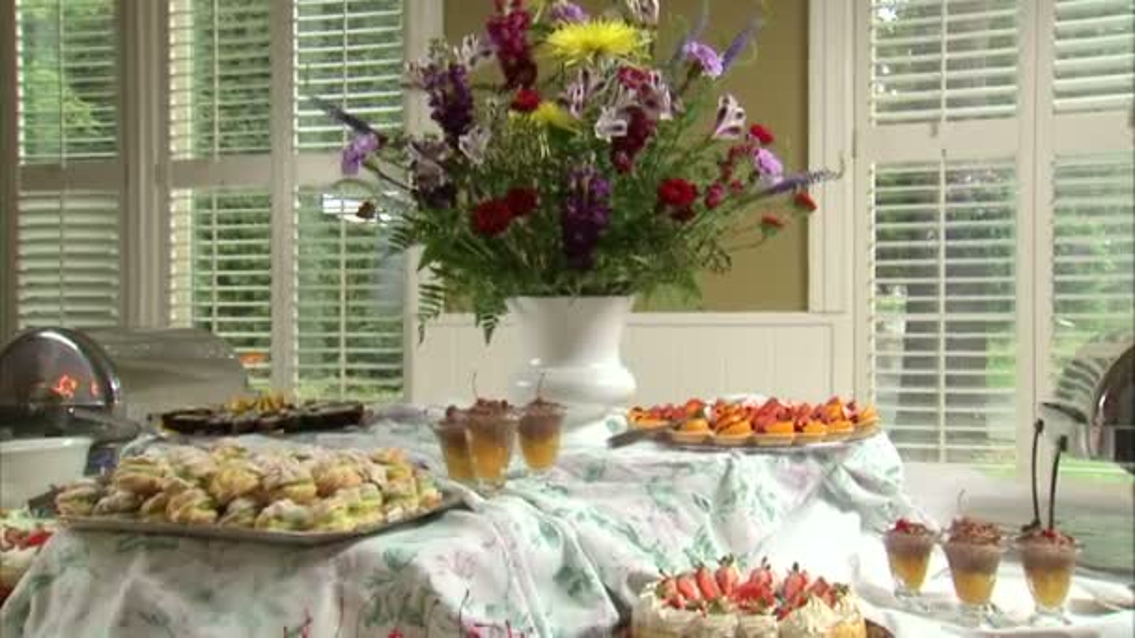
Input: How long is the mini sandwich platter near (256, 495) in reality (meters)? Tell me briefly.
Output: I'd say 0.47 m.
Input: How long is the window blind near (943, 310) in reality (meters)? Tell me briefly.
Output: I'd say 0.71 m.
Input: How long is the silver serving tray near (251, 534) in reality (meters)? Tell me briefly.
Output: I'd say 0.47 m.
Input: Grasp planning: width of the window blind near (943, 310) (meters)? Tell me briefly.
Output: Around 0.34 m, I'd say.
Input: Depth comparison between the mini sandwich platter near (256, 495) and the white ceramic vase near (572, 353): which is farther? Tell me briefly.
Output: The white ceramic vase is the farther one.
